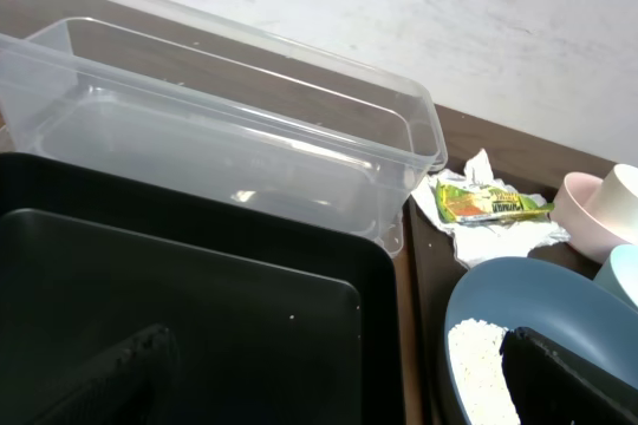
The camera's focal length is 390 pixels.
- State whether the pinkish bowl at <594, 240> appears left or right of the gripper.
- Right
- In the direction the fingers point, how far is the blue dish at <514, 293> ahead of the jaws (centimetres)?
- 17.2 cm
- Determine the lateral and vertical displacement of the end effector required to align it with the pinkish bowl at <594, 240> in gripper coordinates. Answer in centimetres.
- Right by 26.0 cm and down by 12.3 cm
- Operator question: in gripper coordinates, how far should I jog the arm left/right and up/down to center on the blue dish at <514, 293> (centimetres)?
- Right by 13.8 cm and down by 11.7 cm
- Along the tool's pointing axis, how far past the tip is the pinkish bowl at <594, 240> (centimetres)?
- 26.6 cm
